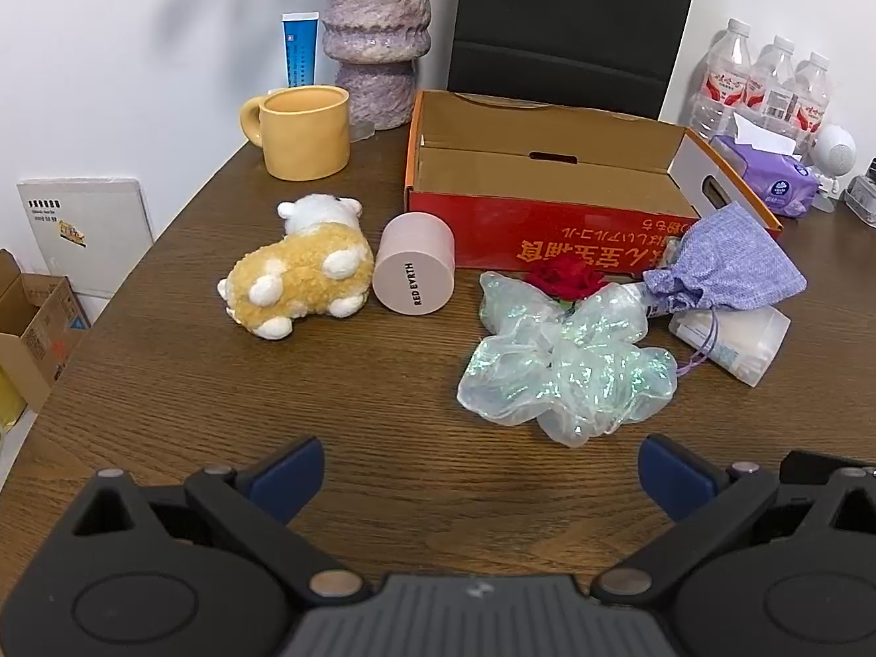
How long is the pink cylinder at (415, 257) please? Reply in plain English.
Around 0.071 metres, longest side.
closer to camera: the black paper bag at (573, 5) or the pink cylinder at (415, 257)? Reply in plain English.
Should be the pink cylinder.
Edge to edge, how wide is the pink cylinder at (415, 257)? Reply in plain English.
That'd be about 0.051 metres.
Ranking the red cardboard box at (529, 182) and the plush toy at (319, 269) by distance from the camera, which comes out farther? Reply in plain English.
The red cardboard box is farther.
